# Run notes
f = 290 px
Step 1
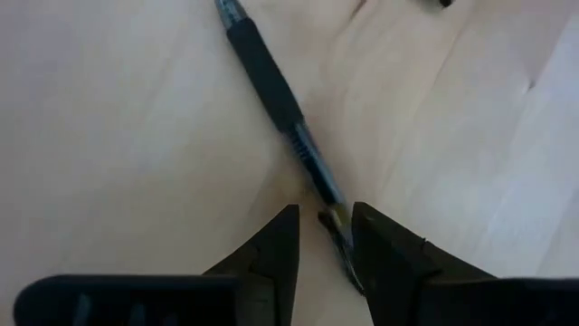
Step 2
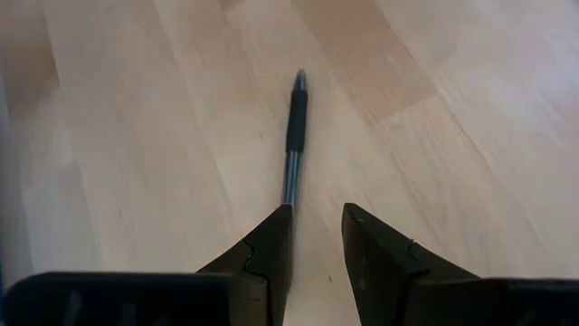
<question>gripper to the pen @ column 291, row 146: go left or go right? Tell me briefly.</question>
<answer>Confirmed: left.</answer>
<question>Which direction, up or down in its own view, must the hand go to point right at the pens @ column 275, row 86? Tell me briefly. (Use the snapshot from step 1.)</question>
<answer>I'd say up.</answer>
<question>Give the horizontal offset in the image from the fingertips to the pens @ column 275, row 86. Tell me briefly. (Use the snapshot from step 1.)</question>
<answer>About 1.6 centimetres left.</answer>
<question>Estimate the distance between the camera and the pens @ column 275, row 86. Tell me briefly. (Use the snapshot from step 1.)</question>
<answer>About 10.3 centimetres from the camera.</answer>
